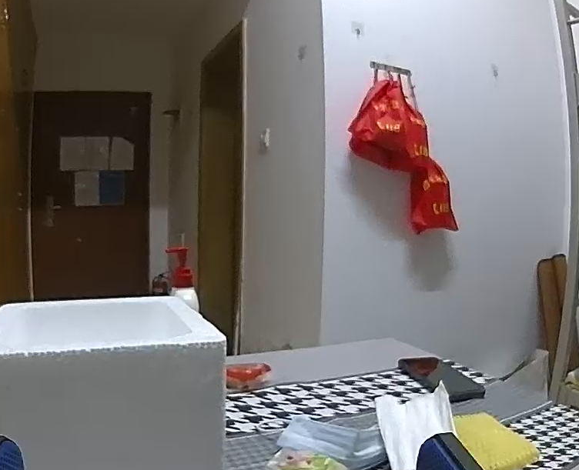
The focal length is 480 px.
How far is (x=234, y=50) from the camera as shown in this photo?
8.361ft

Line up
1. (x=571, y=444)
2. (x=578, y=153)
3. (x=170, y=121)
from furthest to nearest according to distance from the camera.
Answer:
(x=170, y=121) > (x=578, y=153) > (x=571, y=444)

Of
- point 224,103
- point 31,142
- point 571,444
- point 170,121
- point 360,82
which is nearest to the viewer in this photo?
point 571,444

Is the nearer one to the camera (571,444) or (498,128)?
(571,444)

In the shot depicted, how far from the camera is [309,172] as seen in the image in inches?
70.90

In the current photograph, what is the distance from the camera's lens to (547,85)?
230.7 cm

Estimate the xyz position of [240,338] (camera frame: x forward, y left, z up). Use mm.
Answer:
(2462, 255, -550)

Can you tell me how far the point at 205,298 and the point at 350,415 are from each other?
2.632 meters

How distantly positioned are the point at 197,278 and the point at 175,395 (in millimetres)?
2869

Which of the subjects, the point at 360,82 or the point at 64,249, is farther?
the point at 64,249

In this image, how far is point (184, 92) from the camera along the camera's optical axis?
354.7cm

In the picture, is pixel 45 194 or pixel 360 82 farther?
pixel 45 194

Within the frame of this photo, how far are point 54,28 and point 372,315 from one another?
3461mm

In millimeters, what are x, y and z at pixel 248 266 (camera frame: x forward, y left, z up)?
(2363, 205, -158)

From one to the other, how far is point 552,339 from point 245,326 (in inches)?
65.66

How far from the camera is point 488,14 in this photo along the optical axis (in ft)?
6.842

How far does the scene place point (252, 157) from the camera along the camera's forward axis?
2305 mm

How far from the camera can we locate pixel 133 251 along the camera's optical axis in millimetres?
3948

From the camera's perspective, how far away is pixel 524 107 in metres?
2.204

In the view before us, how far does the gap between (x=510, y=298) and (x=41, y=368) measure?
232.9 cm

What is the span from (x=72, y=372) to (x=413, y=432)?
32.6cm

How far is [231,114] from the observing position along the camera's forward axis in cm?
275.1

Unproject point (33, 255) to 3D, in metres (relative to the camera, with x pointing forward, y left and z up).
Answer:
(3.557, 2.127, -0.130)
